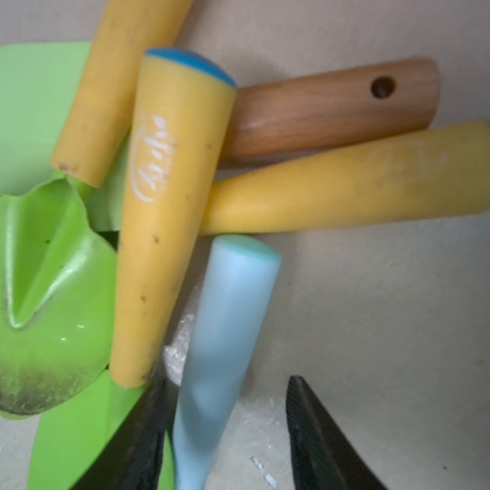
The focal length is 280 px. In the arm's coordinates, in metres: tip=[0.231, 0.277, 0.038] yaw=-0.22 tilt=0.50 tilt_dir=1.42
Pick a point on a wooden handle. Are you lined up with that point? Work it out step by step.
Wooden handle: at (358, 104)
Spot straight below the gripper: (228, 399)
Offset right in the image ≈ 0.038 m
Offset up in the image ≈ 0.088 m
Image right, in the arm's axes = (cos(yaw), sin(yaw)) = (cos(-0.22), sin(-0.22)) = (0.976, -0.218)
Image up, in the arm's axes = (-sin(yaw), cos(yaw)) = (0.218, 0.976)
Move = offset right × image right + offset up × image up = 0.038 × (0.976, -0.218) + 0.088 × (0.218, 0.976) = (0.056, 0.078) m
Target = tip + move = (0.231, 0.277) + (0.056, 0.078) = (0.287, 0.355) m
Length of the move = √(0.056² + 0.078²) = 0.096 m
Lined up (within 0.02 m)? 0.096 ≥ 0.02, so no
